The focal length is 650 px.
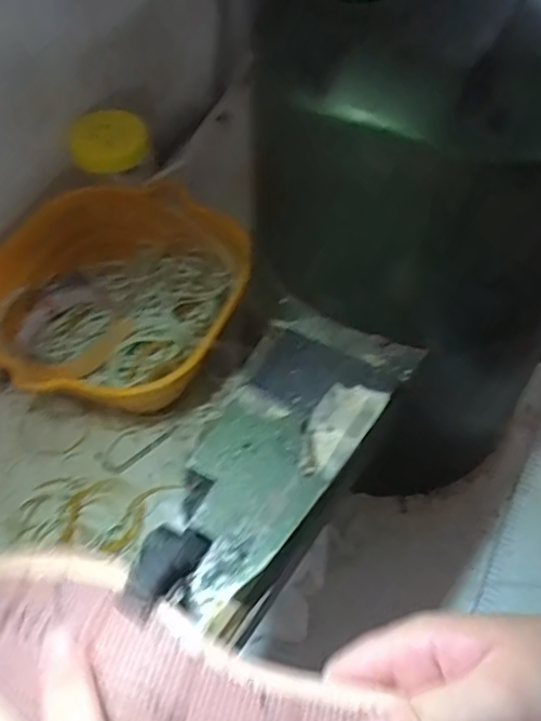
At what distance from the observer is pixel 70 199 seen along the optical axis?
595 millimetres

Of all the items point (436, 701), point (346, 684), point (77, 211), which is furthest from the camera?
point (77, 211)

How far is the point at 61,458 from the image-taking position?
20.73 inches

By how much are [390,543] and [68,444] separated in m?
0.26

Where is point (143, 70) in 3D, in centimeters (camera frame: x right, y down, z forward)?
(-12.5, -28.6, 64.6)

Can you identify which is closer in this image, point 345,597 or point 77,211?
point 345,597

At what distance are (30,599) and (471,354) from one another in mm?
351

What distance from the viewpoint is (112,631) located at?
27.5 centimetres

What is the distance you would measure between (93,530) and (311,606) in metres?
0.17

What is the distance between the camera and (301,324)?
37.2 cm

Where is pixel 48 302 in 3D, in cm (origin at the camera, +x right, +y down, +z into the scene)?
(-17.9, -4.7, 53.1)

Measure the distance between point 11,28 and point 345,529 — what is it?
0.46 m

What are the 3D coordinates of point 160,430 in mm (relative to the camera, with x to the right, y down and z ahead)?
(-89, 57, 536)

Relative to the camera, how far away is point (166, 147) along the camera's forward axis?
2.429 ft

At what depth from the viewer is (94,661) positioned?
0.27 meters

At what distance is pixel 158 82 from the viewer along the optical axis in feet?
2.21

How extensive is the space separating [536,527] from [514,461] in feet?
0.20

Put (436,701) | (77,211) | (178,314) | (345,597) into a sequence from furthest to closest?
1. (77,211)
2. (178,314)
3. (345,597)
4. (436,701)

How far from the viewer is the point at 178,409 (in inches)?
21.60

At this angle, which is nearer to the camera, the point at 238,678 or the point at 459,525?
the point at 238,678

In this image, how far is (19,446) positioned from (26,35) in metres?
0.33

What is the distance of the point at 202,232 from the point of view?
58.1cm

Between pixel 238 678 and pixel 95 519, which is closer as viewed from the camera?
pixel 238 678
